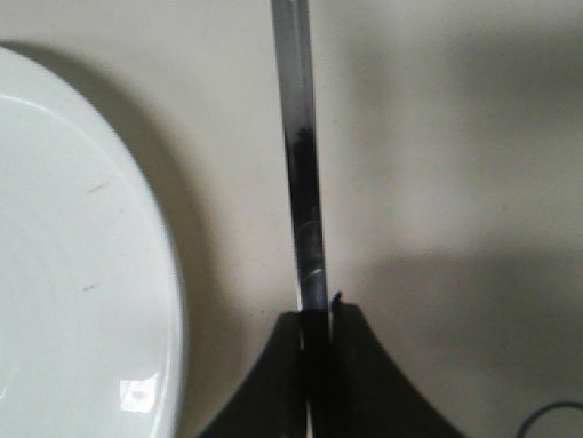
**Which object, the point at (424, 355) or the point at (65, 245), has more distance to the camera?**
The point at (65, 245).

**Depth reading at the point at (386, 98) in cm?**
15.5 cm.

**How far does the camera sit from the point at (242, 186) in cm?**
16.3 cm.

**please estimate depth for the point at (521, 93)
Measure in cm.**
14.6 cm.

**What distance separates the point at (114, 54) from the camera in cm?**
17.6 cm.

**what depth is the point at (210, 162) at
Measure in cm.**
16.6 cm.

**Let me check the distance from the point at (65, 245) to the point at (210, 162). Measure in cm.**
5.3 cm.

